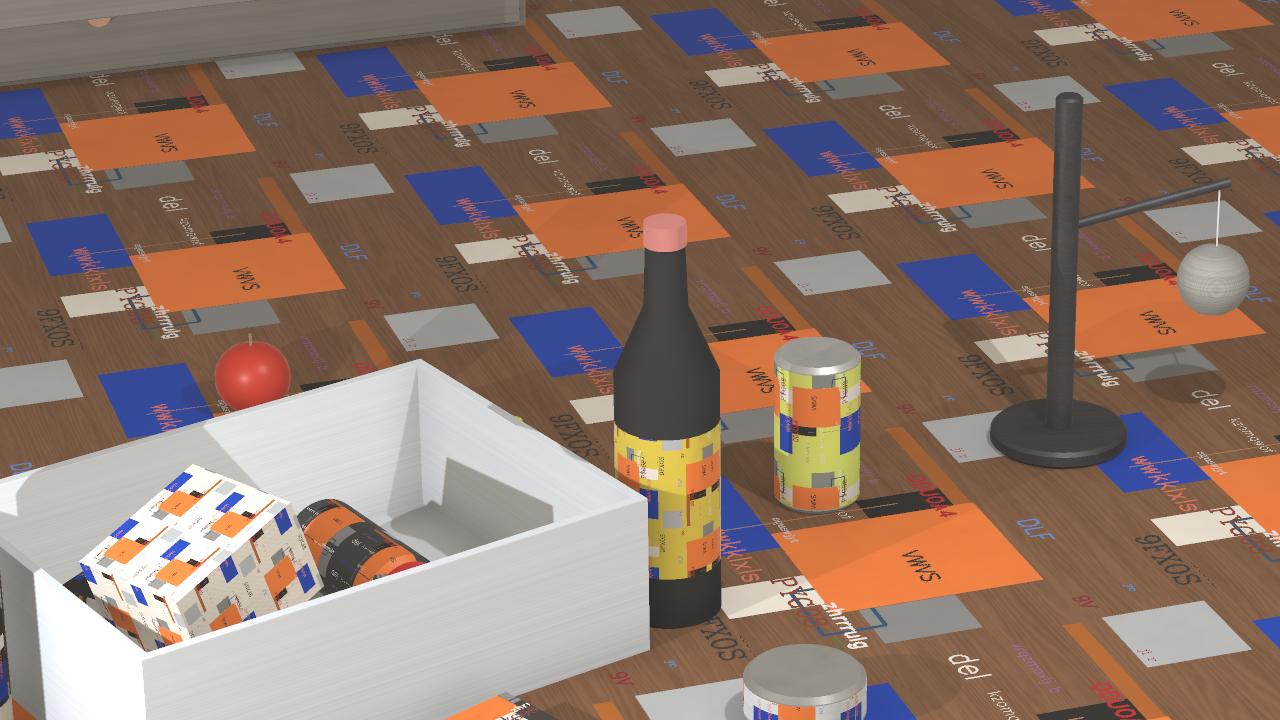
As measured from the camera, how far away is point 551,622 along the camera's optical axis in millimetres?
2732

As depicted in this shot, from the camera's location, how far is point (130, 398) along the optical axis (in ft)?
10.50

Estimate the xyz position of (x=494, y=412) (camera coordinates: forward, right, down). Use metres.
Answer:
(2.881, -0.107, 0.039)

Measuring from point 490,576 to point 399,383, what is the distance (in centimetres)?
31.2

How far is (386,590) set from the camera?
2.64 meters

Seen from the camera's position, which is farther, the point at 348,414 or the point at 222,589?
the point at 348,414

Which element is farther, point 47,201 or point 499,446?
point 47,201

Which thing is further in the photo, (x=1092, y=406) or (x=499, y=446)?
(x=1092, y=406)

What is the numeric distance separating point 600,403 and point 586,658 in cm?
45.3

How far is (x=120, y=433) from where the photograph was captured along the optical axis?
10.300ft

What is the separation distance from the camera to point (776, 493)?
3003mm

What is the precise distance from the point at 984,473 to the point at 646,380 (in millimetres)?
407

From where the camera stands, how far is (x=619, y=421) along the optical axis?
2778mm

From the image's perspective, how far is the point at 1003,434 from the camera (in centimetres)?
308.2

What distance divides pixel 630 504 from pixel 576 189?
2.992ft

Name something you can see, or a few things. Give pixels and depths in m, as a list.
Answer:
- ball (1213, 279): 3.037 m
- can (804, 685): 2.671 m

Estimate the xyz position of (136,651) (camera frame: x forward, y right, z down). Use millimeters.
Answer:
(2549, -327, 190)

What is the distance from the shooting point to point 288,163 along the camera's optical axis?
3.68m
